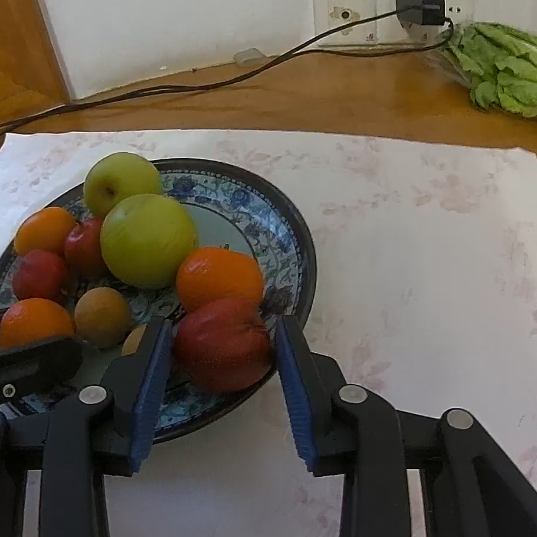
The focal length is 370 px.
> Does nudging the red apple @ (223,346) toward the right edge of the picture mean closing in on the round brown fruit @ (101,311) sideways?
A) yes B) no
B) no
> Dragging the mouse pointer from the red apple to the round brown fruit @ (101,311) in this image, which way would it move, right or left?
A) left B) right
A) left
